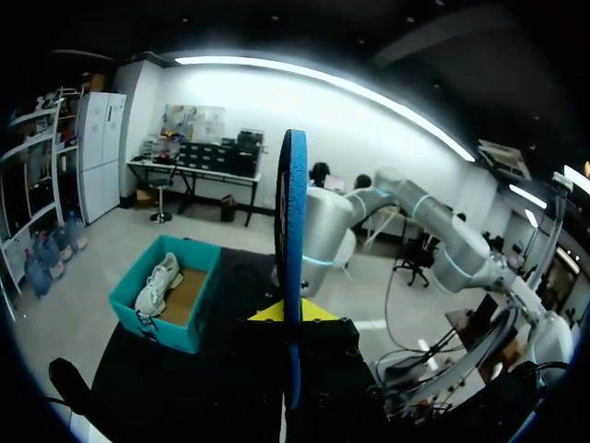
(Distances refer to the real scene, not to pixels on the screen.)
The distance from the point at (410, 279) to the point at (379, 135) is 2.42 m.
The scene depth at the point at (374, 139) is 2.88 m.
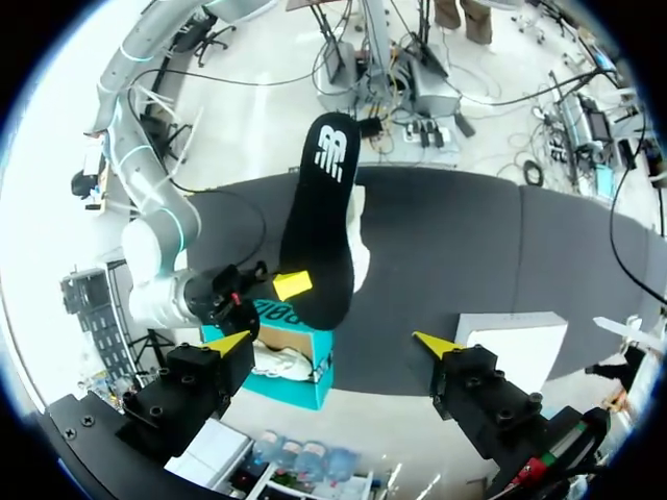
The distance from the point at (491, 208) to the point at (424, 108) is 0.84 m.
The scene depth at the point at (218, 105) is 1.49 m.
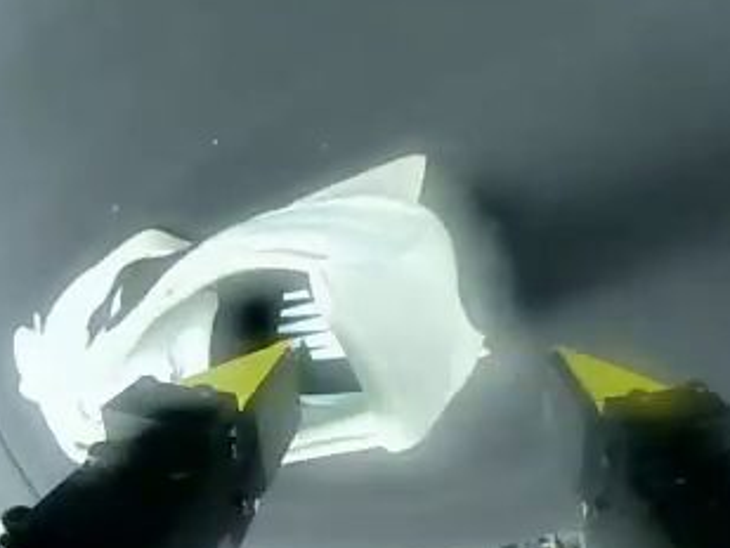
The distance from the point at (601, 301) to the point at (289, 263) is 0.13 m.
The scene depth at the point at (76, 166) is 0.27 m.
